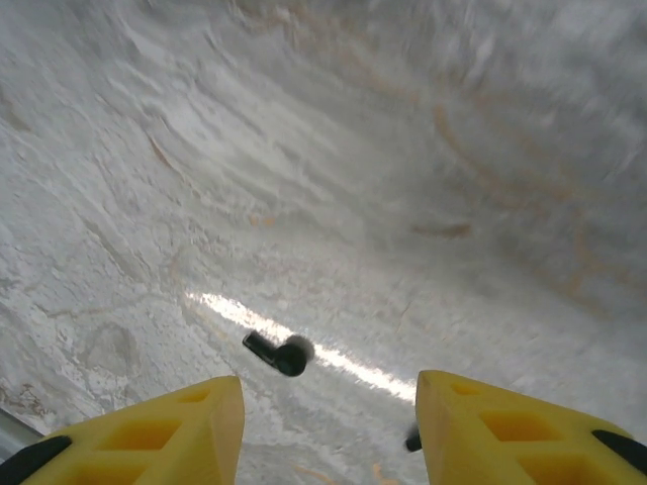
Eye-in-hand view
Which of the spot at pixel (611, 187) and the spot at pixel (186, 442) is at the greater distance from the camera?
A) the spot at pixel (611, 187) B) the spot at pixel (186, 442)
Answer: A) the spot at pixel (611, 187)
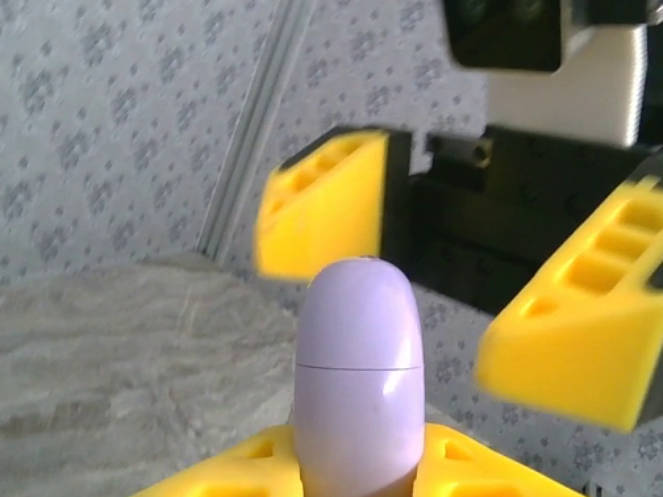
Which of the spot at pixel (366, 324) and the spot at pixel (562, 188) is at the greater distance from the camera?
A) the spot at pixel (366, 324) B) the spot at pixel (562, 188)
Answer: B) the spot at pixel (562, 188)
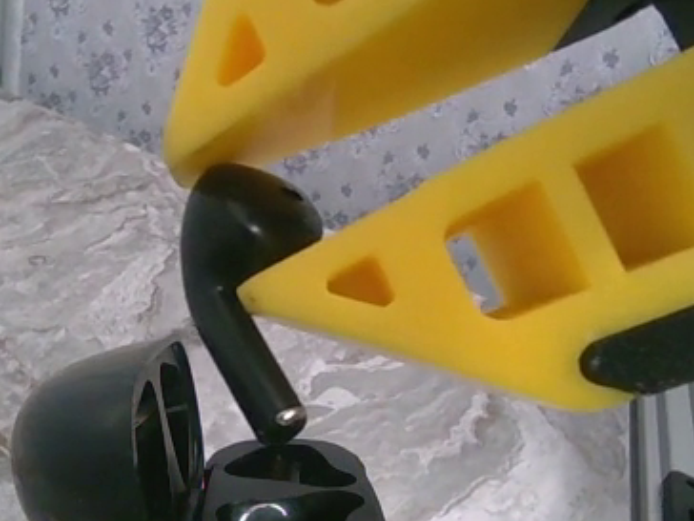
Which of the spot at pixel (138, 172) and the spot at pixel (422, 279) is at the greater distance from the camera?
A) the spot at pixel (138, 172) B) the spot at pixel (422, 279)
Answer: A) the spot at pixel (138, 172)
